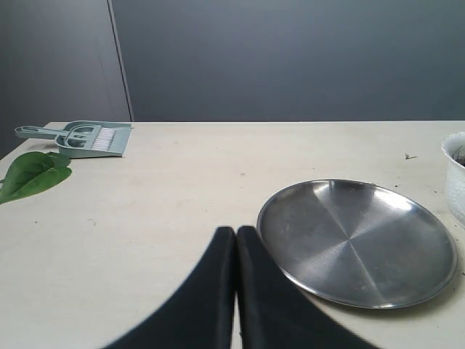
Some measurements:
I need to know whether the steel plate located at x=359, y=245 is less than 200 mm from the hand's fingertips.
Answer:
no
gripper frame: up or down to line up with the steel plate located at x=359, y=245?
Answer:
down
